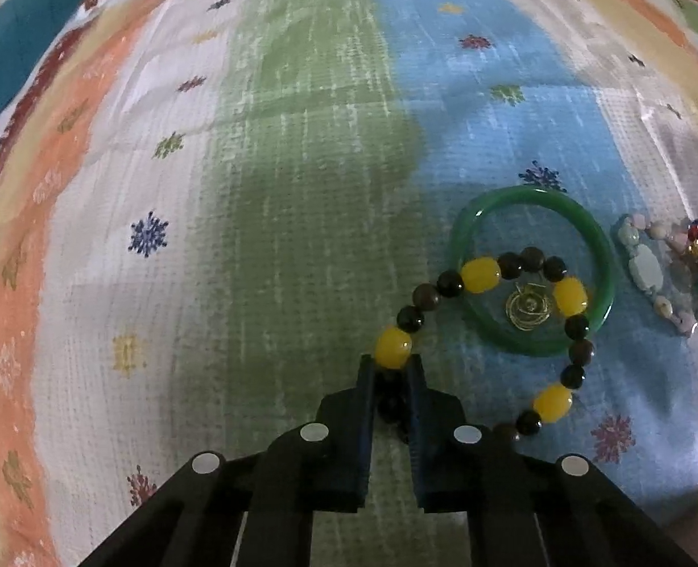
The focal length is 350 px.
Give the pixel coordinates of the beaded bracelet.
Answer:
(498, 301)

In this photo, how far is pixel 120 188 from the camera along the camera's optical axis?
0.16 meters

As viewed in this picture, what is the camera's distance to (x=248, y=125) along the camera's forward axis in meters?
0.17

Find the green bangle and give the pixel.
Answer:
[535,272]

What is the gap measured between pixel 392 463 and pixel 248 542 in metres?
0.07

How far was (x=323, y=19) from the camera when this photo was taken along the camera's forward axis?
0.20 metres

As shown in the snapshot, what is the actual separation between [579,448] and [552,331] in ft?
0.16

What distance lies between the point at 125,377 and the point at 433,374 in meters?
0.12

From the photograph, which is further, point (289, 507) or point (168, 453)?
point (168, 453)

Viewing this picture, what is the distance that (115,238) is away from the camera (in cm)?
14.8

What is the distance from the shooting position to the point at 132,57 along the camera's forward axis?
0.703 ft

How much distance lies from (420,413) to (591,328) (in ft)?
0.27

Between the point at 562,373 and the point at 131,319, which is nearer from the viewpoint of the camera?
the point at 562,373

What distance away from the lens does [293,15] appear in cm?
20.2

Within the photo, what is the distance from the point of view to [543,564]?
0.04 m

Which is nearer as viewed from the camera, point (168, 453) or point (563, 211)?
point (168, 453)

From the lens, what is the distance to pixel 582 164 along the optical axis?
0.448 feet

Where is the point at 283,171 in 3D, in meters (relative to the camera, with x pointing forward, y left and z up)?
(0.153, 0.031, 0.051)

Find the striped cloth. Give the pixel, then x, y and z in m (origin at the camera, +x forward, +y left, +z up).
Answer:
(298, 136), at (0.159, 0.026, 0.071)

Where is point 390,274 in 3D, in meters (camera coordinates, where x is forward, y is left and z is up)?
(0.131, -0.016, 0.003)

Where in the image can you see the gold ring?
(527, 309)
